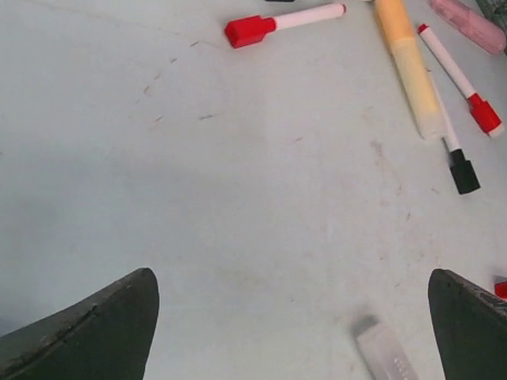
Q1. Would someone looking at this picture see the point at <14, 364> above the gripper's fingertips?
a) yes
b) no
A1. b

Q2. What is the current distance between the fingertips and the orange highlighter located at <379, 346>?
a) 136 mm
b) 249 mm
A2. a

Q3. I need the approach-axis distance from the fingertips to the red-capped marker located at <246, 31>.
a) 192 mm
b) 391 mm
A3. a

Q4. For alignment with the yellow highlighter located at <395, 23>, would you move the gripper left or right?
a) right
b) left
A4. a

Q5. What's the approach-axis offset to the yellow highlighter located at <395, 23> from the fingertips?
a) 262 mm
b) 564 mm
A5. a

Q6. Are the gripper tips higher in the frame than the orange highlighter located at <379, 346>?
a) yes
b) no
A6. a

